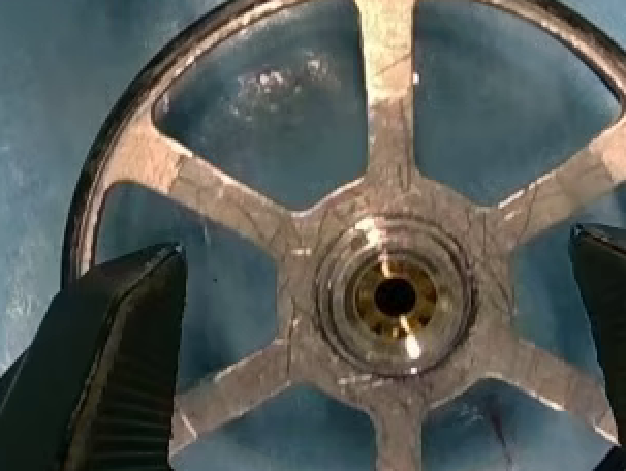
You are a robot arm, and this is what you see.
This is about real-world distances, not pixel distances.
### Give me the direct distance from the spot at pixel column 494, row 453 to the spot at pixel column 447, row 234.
Around 4.0 centimeters.

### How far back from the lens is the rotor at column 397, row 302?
Around 10.6 centimeters.

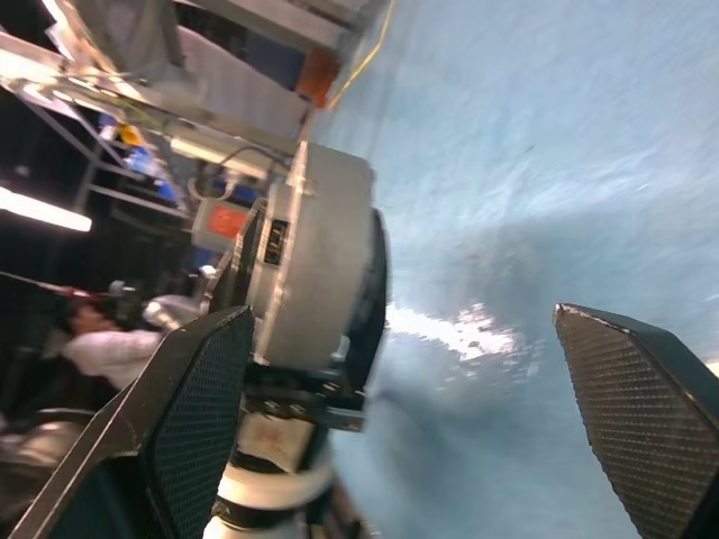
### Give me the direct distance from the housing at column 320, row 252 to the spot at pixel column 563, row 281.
Around 12.0 centimeters.

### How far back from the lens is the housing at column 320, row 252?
Around 11.2 centimeters.

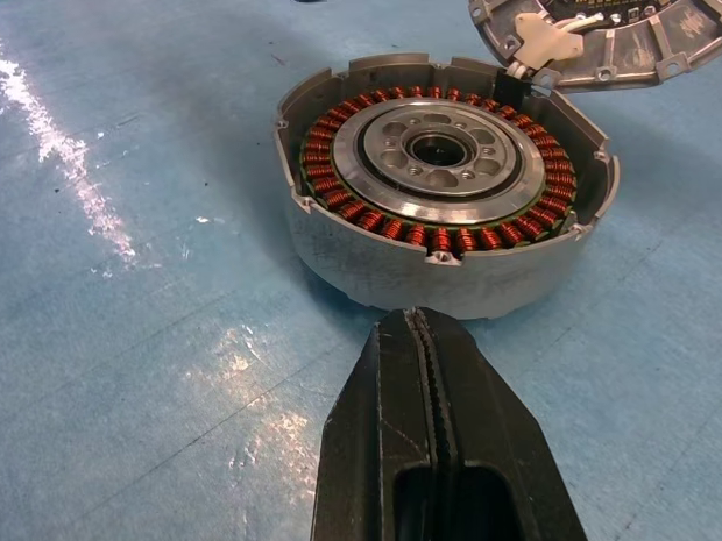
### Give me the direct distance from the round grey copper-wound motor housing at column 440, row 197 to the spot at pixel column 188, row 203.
Around 9.1 centimeters.

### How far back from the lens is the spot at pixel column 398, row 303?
Around 11.9 centimeters.

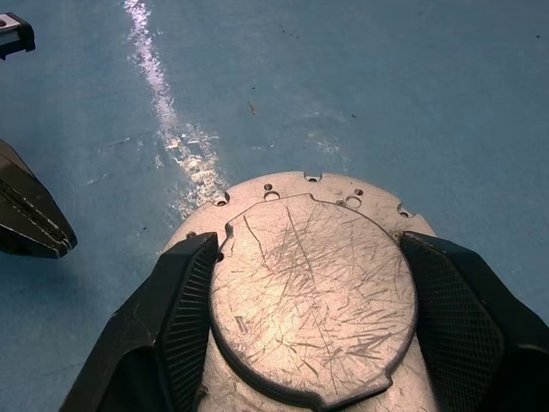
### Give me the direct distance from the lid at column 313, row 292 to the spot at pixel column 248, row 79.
Around 16.3 centimeters.

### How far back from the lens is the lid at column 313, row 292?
Around 8.8 centimeters.

